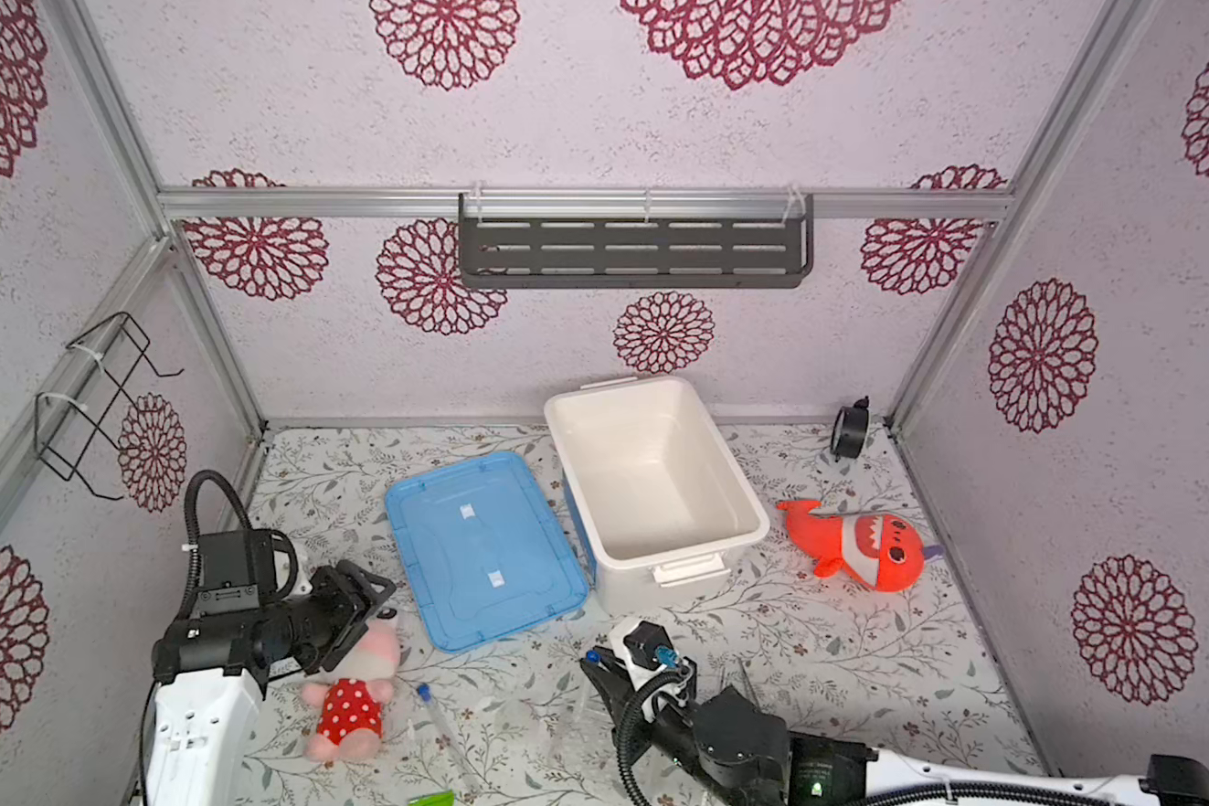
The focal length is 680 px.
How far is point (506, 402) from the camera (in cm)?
126.0
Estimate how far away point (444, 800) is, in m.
0.82
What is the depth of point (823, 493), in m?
1.14
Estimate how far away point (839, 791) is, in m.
0.54
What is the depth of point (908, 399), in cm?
122.4
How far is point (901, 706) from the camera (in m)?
0.91
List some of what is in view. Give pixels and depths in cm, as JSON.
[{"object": "blue plastic bin lid", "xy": [482, 557], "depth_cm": 106.6}, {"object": "white plastic storage bin", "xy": [658, 493], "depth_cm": 115.1}, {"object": "aluminium frame post", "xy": [962, 335], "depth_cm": 110.5}]
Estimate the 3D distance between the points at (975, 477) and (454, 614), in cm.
85.2
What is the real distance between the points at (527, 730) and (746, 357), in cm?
72.1
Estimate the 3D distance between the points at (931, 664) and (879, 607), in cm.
10.1
